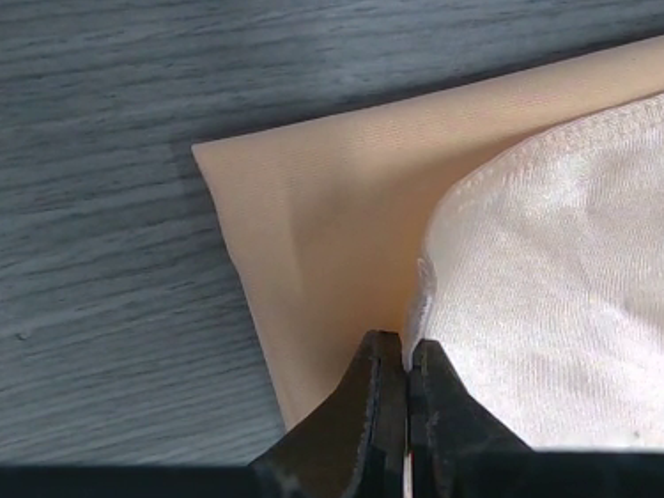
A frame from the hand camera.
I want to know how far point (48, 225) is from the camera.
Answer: Depth: 13.9 cm.
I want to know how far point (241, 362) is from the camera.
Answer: Depth: 15.8 cm.
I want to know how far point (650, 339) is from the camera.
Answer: Depth: 18.0 cm.
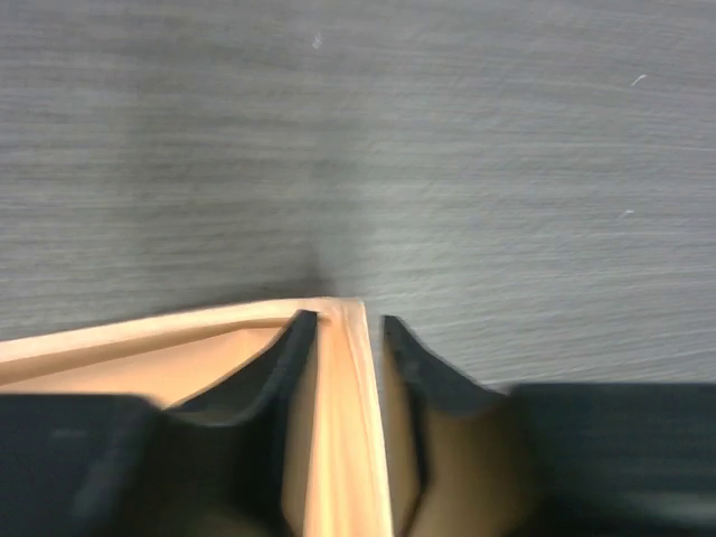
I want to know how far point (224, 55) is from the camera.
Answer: Depth: 15.9 cm.
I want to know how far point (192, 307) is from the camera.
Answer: Depth: 17.9 cm.
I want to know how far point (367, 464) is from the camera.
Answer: Depth: 22.0 cm.
